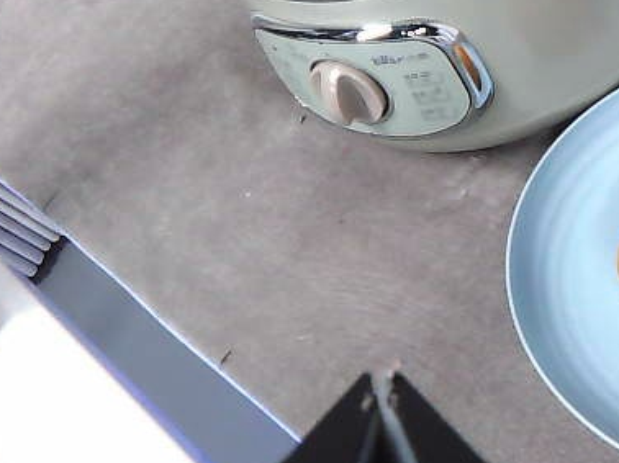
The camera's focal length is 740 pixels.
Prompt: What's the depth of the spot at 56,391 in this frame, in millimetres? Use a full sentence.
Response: In camera coordinates, the spot at 56,391 has a depth of 467 mm.

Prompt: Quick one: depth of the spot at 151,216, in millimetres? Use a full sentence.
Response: In camera coordinates, the spot at 151,216 has a depth of 503 mm.

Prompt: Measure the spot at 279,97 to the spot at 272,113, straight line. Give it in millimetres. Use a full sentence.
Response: The spot at 279,97 and the spot at 272,113 are 13 mm apart.

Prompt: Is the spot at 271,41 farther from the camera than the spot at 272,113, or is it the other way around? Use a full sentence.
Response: Between the spot at 271,41 and the spot at 272,113, the greater distance from the camera belongs to the spot at 272,113.

